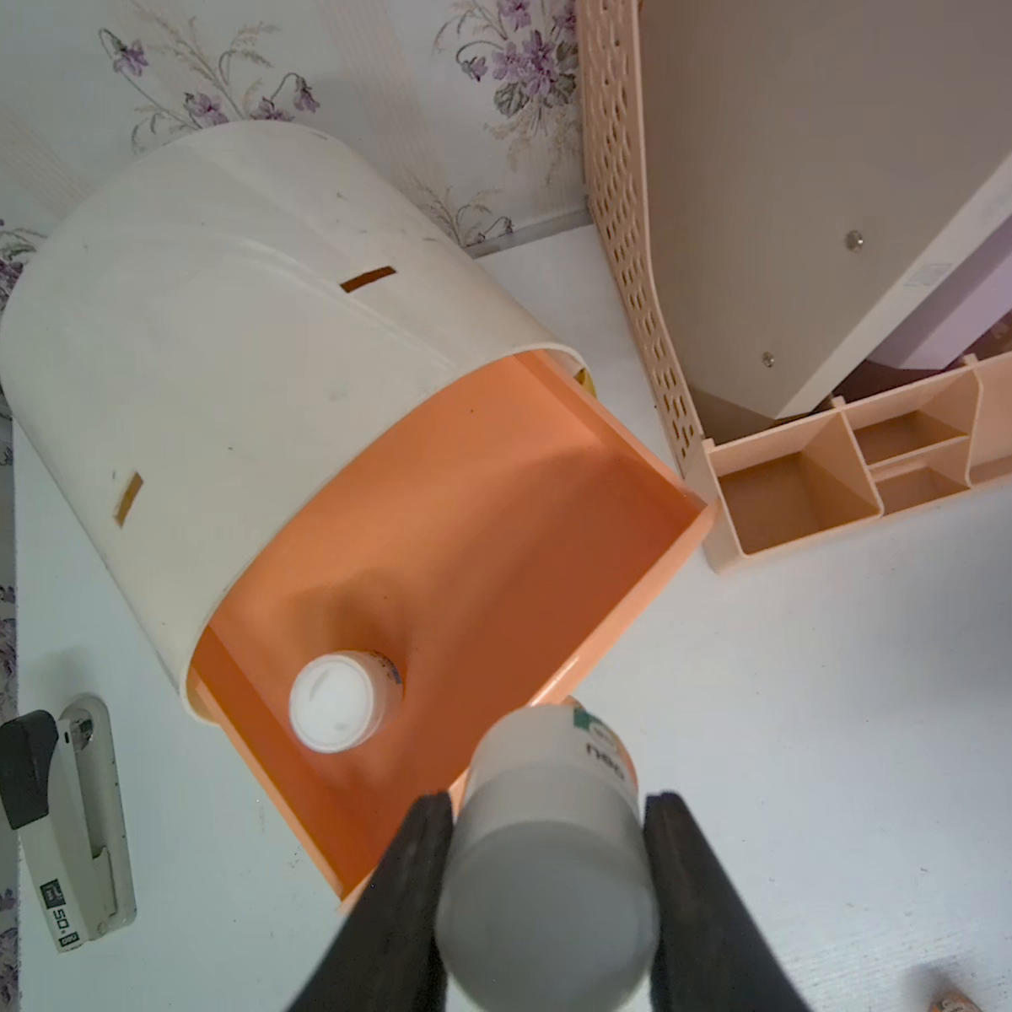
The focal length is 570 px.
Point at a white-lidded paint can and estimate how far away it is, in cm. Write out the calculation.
Location: (544, 884)
Endpoints: (448, 857), (648, 857)
Apparent size = 648 - 448 = 200 px
Real size ≈ 2.6 cm
Depth = focal length · real size / apparent size = 570 · 2.6 / 200 = 7.4 cm
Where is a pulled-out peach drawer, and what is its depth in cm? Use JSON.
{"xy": [512, 525], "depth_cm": 25.0}
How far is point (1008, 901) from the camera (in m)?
0.350
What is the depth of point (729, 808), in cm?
37.7
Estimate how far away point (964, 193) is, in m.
0.194
